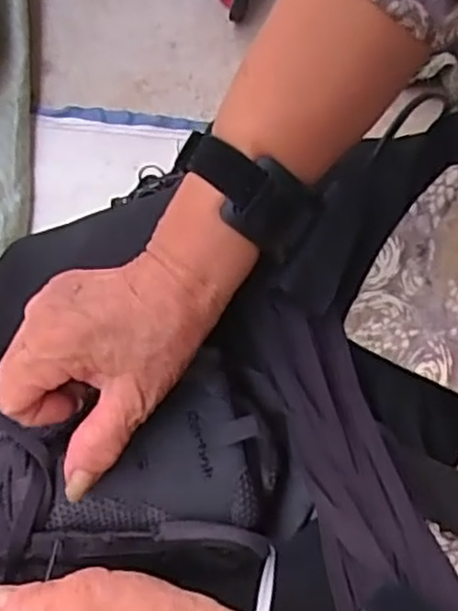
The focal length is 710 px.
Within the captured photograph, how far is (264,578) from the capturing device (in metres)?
0.373

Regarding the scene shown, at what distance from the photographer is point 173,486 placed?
1.192 ft

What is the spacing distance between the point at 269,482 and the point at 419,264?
14.0 cm

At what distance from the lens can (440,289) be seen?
1.157ft

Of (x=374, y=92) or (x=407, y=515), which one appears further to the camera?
(x=407, y=515)

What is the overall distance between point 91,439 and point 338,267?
14.9cm

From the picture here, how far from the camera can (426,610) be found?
0.328 metres

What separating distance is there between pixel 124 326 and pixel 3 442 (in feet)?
0.377

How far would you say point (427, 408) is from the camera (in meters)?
0.349

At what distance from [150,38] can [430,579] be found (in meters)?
0.801

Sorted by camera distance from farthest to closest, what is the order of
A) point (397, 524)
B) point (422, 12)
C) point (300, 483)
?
point (300, 483)
point (397, 524)
point (422, 12)

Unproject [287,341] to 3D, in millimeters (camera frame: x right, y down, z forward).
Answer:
(31, 19, 394)

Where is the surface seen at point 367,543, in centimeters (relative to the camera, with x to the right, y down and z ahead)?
(6.3, 10.9, 35.6)

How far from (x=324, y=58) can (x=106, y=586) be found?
24.0 centimetres

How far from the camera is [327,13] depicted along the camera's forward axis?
11.55 inches

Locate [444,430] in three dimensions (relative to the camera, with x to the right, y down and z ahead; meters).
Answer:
(0.095, 0.055, 0.339)

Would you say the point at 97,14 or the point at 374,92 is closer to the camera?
the point at 374,92

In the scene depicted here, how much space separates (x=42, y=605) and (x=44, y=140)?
65.7 centimetres

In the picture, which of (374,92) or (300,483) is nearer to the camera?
(374,92)

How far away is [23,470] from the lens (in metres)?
0.361

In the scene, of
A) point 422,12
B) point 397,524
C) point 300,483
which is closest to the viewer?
point 422,12

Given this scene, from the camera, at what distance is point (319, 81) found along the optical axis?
308mm

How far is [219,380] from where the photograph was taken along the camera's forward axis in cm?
39.1
